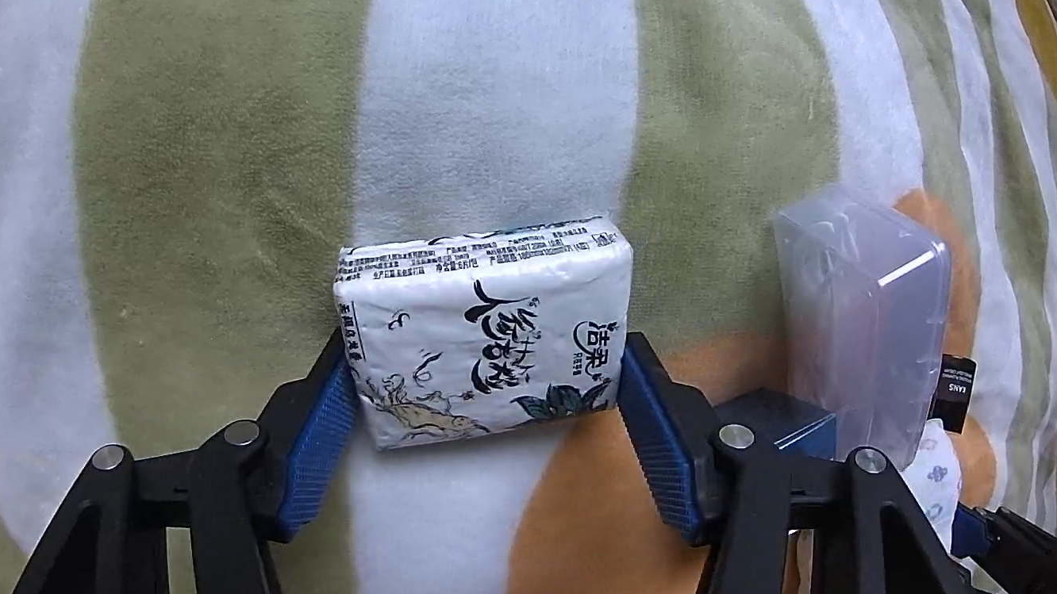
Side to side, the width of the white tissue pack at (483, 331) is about 2.3 inches.
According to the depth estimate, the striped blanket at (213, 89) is 4.1 inches from the camera.
